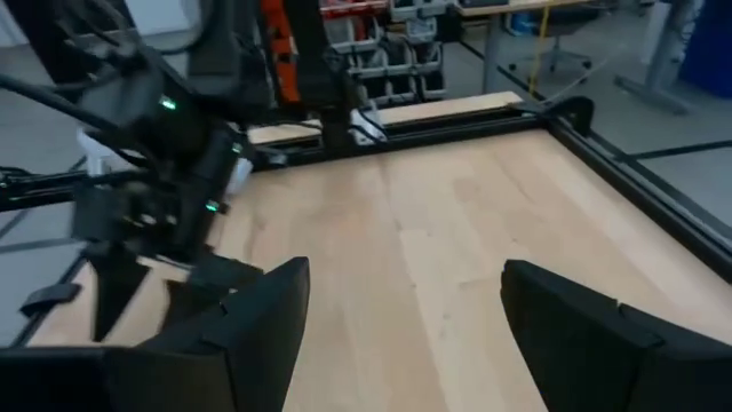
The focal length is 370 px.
Could you estimate how far the point at column 178, row 179 is from the camera? Use a full sentence.

The z-distance from the camera to the point at column 178, row 179 is 0.294 m.

Which is closer to where the photo was taken from, the point at column 310, row 304 or the point at column 400, row 102? Use a full sentence.

For the point at column 310, row 304 versus the point at column 400, row 102, closer to the camera is the point at column 310, row 304.

Tell me if the point at column 476, row 258 is farther away than the point at column 227, row 73.

yes

Depth estimate for the point at column 429, row 309, please. Use a full sentence.

The depth of the point at column 429, row 309 is 0.371 m.

Camera distance of the point at column 515, row 256? Use a full sentence.

The z-distance from the camera to the point at column 515, row 256 is 0.415 m.

Between the point at column 476, row 258 and the point at column 227, row 73, what's the distance? Use a full sentence.

The distance of the point at column 476, row 258 from the point at column 227, row 73 is about 0.318 m.

